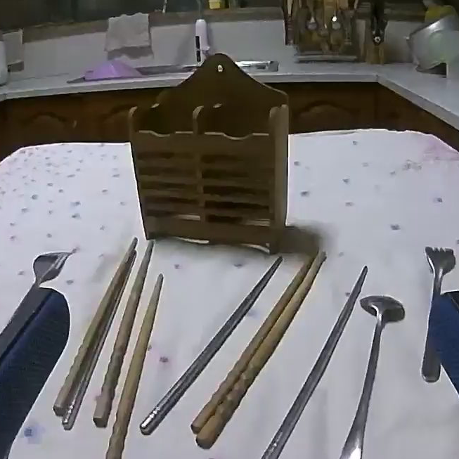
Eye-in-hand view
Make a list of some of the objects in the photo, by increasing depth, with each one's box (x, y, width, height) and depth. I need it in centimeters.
- wooden chopstick: [196, 252, 131, 196]; 20.8 cm
- wooden chopstick: [93, 241, 62, 187]; 22.4 cm
- metal chopstick: [140, 257, 143, 178]; 23.2 cm
- metal spoon: [422, 247, 33, 136]; 36.6 cm
- wooden utensil holder: [129, 53, 159, 199]; 40.1 cm

